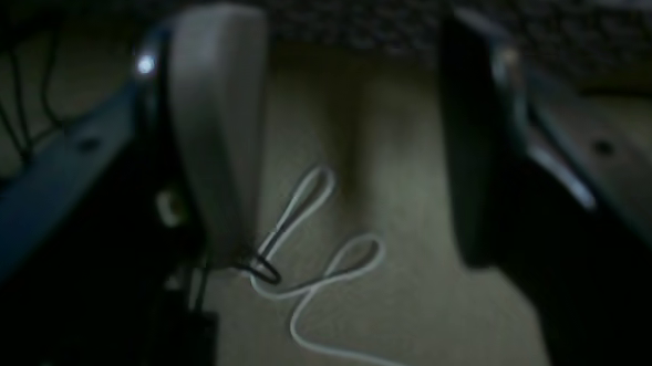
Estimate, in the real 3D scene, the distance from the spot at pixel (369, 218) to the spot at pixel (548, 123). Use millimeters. Approx. 872 mm.
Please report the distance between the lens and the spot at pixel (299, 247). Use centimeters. Approx. 94.4 cm.
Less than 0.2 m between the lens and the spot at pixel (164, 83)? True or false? True.
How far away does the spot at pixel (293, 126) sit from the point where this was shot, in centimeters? Approx. 94.4 cm.
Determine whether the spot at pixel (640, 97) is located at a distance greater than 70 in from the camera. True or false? False.
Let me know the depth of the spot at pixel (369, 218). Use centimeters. Approx. 95.1 cm.
